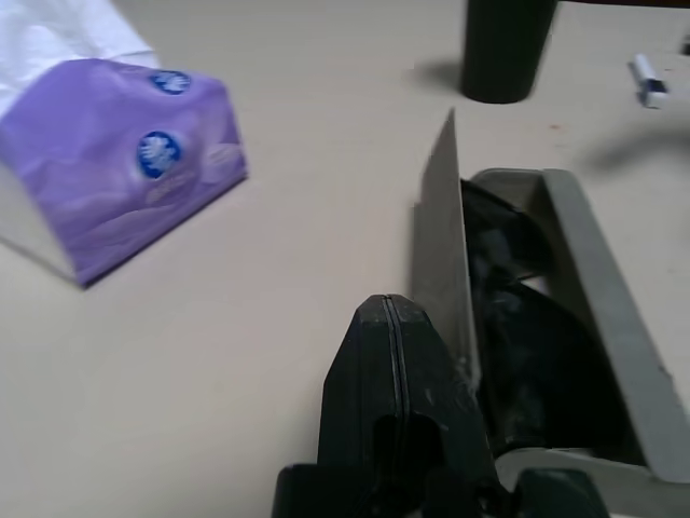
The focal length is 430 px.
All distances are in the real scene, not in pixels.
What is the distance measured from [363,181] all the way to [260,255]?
0.282 feet

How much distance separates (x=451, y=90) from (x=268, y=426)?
1.079 feet

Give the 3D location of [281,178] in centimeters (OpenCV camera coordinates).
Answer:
(-4.2, -5.4, 27.2)

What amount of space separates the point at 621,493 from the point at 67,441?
0.176 meters

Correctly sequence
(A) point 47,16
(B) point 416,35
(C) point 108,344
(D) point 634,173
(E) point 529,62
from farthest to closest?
(B) point 416,35
(E) point 529,62
(D) point 634,173
(A) point 47,16
(C) point 108,344

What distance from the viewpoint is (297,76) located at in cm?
41.9

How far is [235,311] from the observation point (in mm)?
188

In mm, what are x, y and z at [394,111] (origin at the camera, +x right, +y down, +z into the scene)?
(39, -123, 342)

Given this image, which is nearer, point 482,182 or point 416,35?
point 482,182

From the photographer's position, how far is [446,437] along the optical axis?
0.231ft

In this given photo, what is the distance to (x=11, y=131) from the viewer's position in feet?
0.585

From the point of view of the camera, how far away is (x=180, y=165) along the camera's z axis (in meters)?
0.221

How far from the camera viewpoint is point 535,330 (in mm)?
145

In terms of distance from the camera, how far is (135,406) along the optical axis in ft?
0.510

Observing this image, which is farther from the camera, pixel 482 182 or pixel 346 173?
pixel 346 173

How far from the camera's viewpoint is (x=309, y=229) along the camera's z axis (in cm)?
23.1

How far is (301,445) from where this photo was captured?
0.141m

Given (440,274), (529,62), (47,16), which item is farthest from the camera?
(529,62)

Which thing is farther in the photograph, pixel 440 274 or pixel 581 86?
pixel 581 86

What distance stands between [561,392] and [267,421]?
0.318 ft

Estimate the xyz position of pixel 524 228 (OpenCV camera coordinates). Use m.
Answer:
(0.085, -0.017, 0.201)

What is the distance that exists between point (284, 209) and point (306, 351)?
0.102 metres

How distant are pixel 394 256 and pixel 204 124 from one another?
0.412 feet
